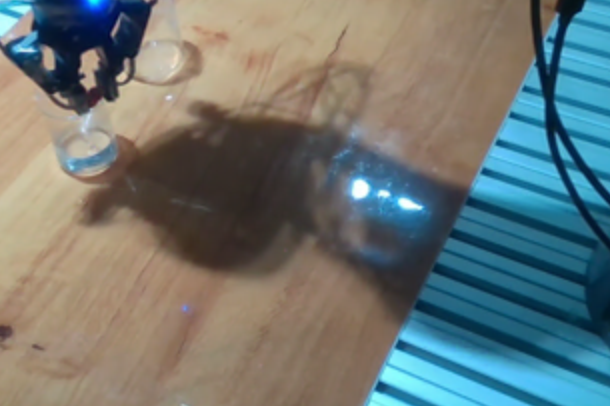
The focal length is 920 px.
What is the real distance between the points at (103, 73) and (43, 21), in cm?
11.2
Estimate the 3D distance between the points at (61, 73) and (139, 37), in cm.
8.0
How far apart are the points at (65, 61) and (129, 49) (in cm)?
6.2
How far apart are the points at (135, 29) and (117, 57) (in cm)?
3.3
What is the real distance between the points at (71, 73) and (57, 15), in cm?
8.3
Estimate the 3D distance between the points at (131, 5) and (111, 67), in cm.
6.4
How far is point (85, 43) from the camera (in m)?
0.834
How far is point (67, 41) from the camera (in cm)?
81.5
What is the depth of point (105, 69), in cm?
88.2
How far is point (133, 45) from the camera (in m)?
0.871
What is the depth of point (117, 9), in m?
0.832
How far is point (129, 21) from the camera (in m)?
0.860
